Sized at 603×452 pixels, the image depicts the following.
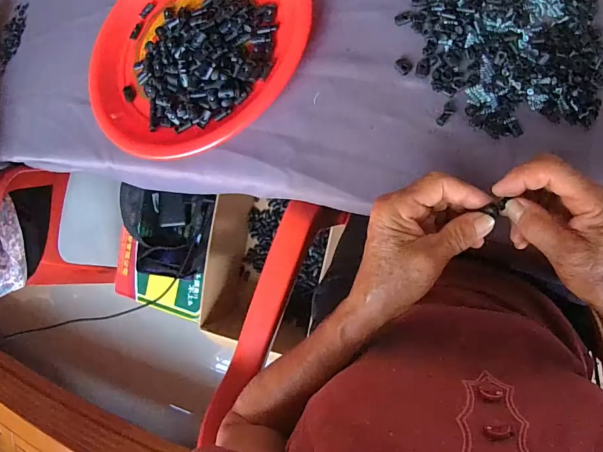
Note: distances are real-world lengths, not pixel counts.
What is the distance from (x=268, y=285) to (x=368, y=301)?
0.177m

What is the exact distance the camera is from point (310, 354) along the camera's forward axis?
0.984 feet

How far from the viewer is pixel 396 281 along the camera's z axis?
9.83 inches

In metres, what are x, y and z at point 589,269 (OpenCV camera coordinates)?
(0.178, 0.020, 0.209)

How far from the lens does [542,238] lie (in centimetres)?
22.3

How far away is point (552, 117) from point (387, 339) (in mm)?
255

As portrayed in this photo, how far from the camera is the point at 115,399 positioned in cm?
109.9

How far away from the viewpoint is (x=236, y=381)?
0.412 meters

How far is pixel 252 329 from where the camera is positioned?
42.1cm

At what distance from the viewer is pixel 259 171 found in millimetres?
393

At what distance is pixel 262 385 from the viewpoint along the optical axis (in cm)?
32.9

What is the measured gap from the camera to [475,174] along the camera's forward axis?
1.128 ft

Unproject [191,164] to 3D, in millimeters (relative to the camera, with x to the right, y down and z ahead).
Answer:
(-113, -66, 410)

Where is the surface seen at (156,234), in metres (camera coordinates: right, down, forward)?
(-0.329, 0.008, 0.892)
